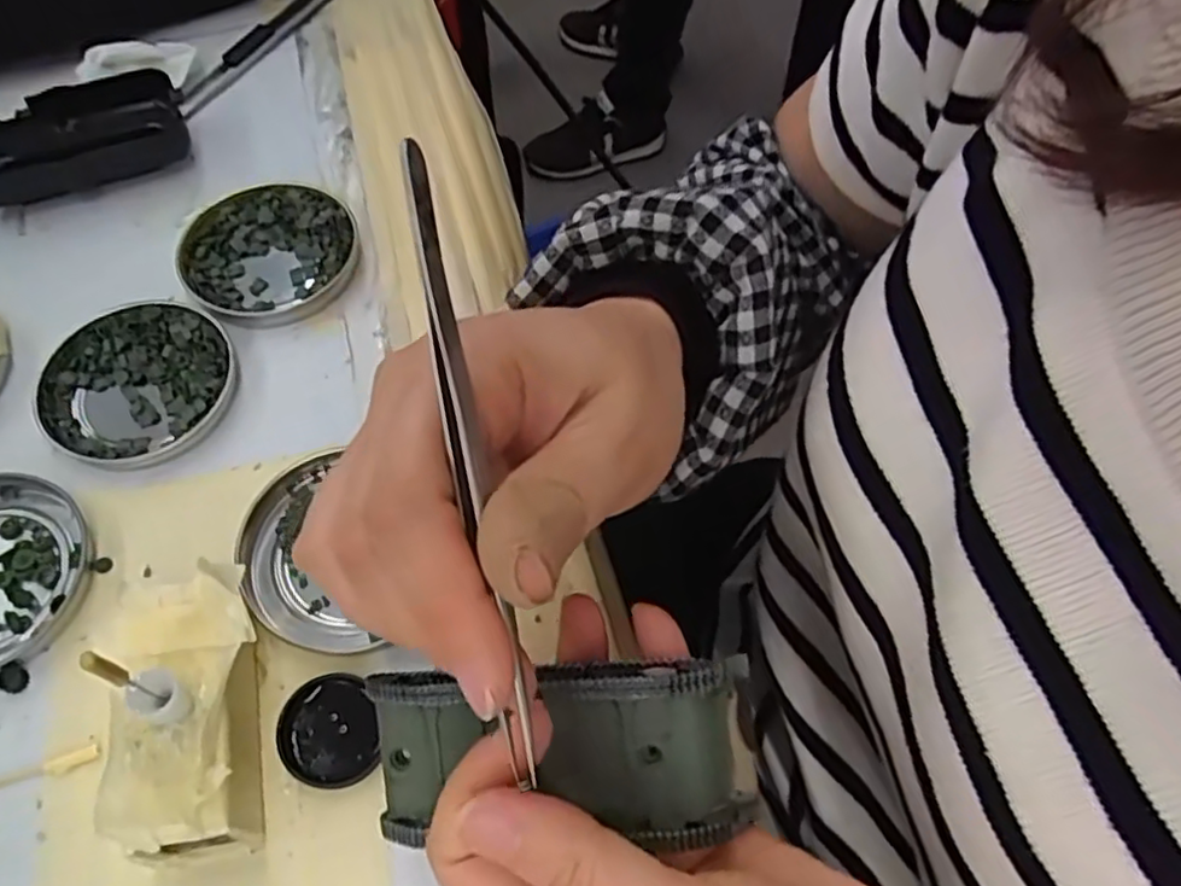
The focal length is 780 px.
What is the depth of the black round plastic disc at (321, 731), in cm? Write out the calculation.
Endpoints: (328, 673), (328, 791)
Physical span ≈ 3.8 cm
Span in pixels = 791 - 673 = 118 px
Distance from the camera = focal length · physical span / span in pixels = 780 · 3.8 / 118 = 25.1 cm
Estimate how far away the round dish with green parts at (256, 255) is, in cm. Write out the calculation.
Endpoints: (176, 254), (360, 254)
Physical span ≈ 8.2 cm
Span in pixels = 360 - 176 = 184 px
Distance from the camera = focal length · physical span / span in pixels = 780 · 8.2 / 184 = 34.8 cm
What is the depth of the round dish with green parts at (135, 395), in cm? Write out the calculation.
Endpoints: (37, 384), (237, 383)
Physical span ≈ 8.2 cm
Span in pixels = √((237 - 37)² + (384 - 383)²) = 200 px
Distance from the camera = focal length · physical span / span in pixels = 780 · 8.2 / 200 = 32.0 cm
